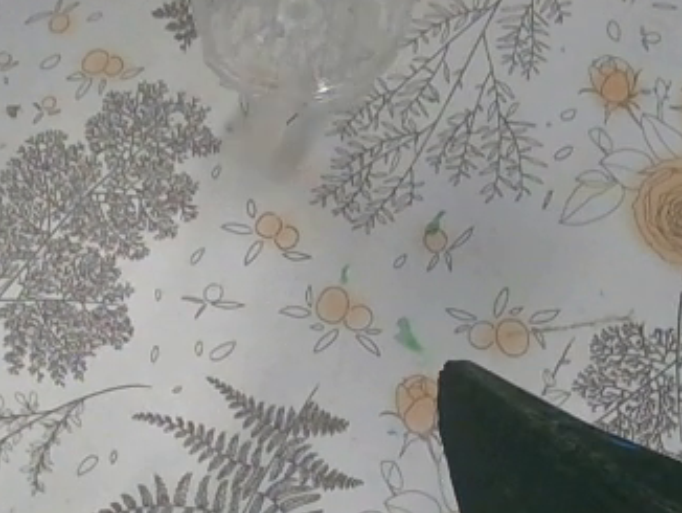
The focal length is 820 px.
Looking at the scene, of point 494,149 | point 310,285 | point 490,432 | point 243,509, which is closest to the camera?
point 490,432

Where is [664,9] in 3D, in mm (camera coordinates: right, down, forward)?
(119, -92, 332)

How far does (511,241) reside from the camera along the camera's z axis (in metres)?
0.30

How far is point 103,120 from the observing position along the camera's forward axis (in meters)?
0.30

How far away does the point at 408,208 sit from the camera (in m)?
0.30

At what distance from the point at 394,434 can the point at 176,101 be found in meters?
0.14

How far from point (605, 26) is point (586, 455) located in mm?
259

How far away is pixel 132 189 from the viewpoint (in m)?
0.30

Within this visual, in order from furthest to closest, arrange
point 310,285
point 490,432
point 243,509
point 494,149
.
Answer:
point 494,149
point 310,285
point 243,509
point 490,432

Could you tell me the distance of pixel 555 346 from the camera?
289 mm

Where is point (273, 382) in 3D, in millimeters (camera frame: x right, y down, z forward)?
(-23, 43, 278)

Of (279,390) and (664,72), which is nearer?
(279,390)

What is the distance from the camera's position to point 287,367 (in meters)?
0.28

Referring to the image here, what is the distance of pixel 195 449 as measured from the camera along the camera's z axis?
0.883 feet

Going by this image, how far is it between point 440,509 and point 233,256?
109mm

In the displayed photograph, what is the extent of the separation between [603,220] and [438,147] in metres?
0.06

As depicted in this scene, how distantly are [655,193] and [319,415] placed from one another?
0.465ft

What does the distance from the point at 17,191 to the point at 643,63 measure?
0.24 metres

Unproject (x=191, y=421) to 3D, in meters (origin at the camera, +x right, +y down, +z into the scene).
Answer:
(-0.050, 0.056, 0.272)

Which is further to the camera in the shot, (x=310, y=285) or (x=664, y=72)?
(x=664, y=72)

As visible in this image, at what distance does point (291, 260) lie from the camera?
0.29 m

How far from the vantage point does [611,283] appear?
29.7 centimetres
